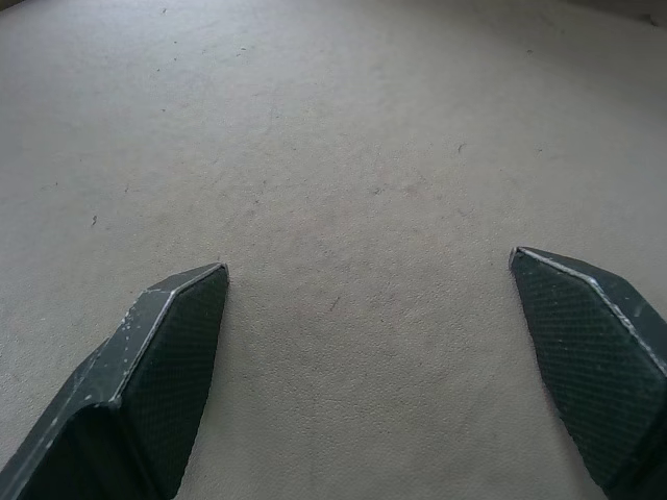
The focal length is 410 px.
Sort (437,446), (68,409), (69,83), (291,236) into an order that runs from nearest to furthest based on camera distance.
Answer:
(68,409) < (437,446) < (291,236) < (69,83)

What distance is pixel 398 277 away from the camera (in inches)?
4.01

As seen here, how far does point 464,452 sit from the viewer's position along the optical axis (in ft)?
0.263

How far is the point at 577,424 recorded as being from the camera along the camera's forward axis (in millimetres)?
75

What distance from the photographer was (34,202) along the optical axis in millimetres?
118

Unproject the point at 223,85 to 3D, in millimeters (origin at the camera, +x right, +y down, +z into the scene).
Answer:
(-39, -59, 144)

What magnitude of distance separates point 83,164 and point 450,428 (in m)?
0.127

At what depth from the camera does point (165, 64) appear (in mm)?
152

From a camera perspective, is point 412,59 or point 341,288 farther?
point 412,59

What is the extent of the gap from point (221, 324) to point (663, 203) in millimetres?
122

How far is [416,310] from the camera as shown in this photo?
0.097 metres

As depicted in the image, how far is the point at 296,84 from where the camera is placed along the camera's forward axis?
0.478 ft

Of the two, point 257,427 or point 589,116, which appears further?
point 589,116

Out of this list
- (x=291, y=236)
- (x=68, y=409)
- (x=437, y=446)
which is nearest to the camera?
(x=68, y=409)

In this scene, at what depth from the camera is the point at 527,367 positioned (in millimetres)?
89

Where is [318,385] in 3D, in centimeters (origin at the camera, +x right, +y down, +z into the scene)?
(-0.3, 2.9, 8.9)

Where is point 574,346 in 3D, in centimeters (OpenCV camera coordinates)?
(4.5, 1.8, 7.6)

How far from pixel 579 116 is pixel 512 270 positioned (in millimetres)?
69

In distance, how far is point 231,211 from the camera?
0.377ft

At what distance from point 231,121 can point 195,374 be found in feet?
0.280

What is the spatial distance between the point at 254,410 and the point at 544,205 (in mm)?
92

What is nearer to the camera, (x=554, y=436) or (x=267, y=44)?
(x=554, y=436)
